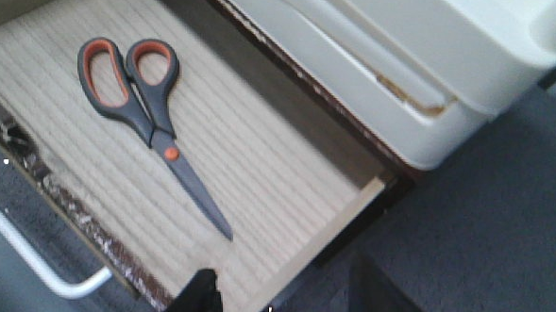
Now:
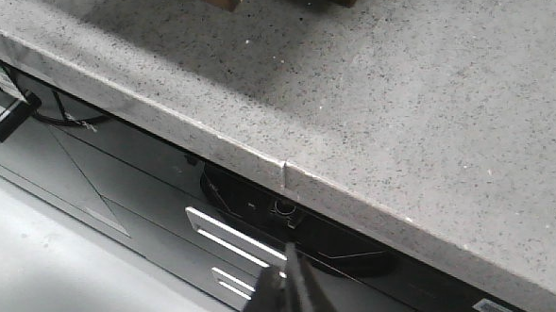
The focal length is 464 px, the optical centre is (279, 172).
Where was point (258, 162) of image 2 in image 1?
out of view
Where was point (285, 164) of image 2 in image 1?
out of view
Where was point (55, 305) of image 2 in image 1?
out of view
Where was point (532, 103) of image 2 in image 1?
out of view
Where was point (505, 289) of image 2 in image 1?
out of view
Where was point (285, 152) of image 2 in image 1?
out of view
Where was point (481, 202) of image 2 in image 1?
out of view
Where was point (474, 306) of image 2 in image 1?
out of view
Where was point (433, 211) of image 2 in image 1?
out of view
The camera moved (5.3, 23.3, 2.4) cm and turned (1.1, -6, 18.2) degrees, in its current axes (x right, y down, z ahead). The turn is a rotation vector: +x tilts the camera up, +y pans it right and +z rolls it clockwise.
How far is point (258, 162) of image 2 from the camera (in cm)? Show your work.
Same point in image 1: out of view, so can't triangulate
Depth by eye ≈ 35.8 cm
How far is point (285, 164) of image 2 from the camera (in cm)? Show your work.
Same point in image 1: out of view, so can't triangulate
Depth by eye ≈ 34.3 cm
